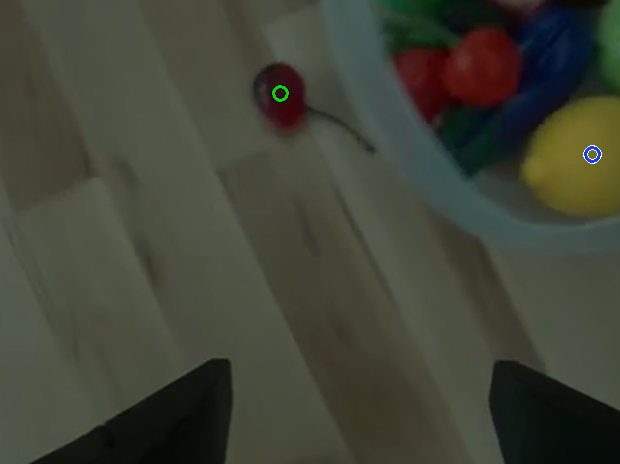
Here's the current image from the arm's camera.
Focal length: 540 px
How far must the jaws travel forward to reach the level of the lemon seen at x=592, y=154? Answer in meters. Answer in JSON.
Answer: {"answer_m": 0.090}
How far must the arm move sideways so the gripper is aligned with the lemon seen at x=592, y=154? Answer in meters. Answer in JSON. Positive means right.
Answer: {"right_m": 0.081}
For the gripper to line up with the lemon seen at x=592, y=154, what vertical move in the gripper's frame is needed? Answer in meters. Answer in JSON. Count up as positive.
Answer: {"up_m": 0.038}
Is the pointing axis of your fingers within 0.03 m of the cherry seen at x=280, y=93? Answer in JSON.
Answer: {"answer": false}
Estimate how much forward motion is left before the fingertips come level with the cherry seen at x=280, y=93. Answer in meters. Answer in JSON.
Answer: {"answer_m": 0.128}
